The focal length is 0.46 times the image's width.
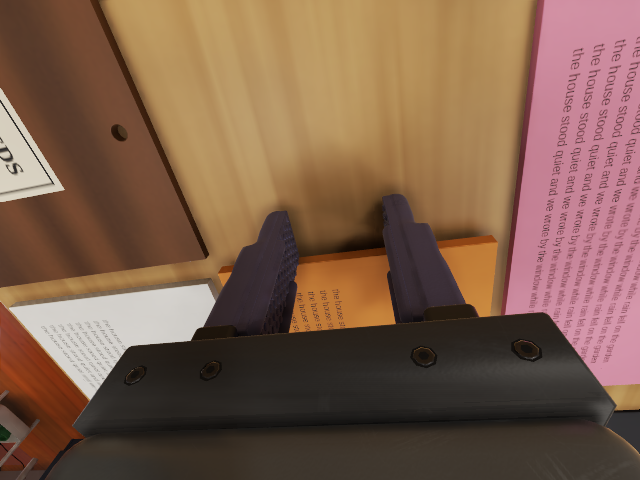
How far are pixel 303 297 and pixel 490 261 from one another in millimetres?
95

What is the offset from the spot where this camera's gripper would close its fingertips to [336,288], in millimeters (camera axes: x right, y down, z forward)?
(0, 32, 10)

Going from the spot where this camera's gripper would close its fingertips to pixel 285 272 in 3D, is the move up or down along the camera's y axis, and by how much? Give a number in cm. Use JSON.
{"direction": "down", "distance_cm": 2.0}

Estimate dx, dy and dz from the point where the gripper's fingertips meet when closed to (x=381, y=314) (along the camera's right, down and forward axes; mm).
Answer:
(25, 47, 17)

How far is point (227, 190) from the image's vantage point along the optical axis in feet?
0.51

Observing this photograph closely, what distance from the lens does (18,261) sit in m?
0.18

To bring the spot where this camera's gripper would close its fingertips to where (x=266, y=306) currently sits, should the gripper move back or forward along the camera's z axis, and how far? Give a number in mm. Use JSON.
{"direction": "back", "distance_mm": 56}

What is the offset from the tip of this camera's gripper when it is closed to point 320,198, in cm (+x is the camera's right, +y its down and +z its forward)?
(-0.9, -1.5, 0.0)

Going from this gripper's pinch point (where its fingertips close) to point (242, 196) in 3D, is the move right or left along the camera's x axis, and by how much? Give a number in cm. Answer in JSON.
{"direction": "left", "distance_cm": 4.8}

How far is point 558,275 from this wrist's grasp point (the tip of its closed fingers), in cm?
11.7

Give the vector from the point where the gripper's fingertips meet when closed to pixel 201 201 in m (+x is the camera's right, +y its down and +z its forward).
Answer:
(-0.070, -0.014, 0.005)

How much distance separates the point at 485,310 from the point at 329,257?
0.09m

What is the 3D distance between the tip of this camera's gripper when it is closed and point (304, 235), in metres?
0.02

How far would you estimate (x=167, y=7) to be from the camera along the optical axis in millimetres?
118

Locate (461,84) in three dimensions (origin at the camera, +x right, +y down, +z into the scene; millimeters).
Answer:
(57, -63, 124)

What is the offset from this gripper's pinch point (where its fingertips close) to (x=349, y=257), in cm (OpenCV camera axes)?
(0.6, 1.5, 0.1)

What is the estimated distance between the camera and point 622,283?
159 millimetres

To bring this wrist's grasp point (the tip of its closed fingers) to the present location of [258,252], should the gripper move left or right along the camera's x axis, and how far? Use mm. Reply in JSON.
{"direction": "left", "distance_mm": 33}

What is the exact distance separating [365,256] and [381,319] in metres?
0.04

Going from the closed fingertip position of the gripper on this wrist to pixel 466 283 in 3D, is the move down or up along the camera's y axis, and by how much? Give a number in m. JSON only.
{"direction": "down", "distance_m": 0.028}
